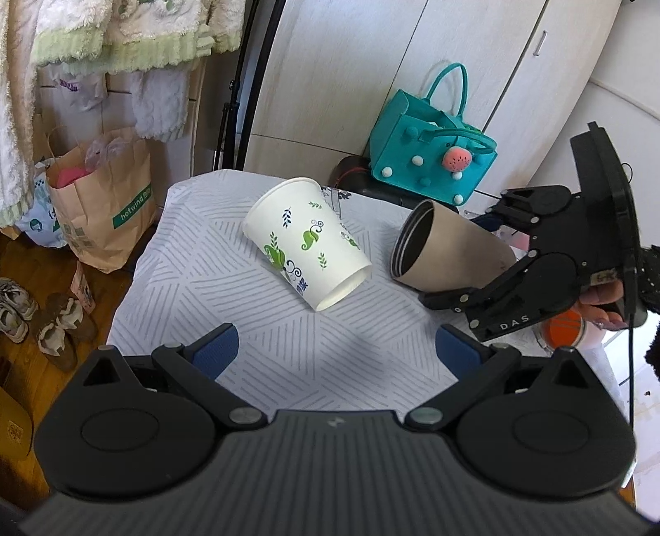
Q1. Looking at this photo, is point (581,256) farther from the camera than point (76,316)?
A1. no

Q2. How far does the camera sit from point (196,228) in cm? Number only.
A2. 24.1

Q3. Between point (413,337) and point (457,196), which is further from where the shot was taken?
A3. point (457,196)

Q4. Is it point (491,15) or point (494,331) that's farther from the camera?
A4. point (491,15)

